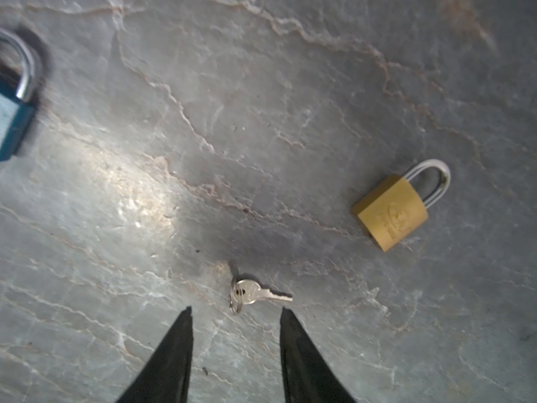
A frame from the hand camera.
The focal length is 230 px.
If this photo were rotated 360 degrees, which side would the gold padlock be on, right or left? right
If a vertical line swept across the image from left to right, which would it hit last: the gold padlock or the key at (x=248, y=291)? the gold padlock
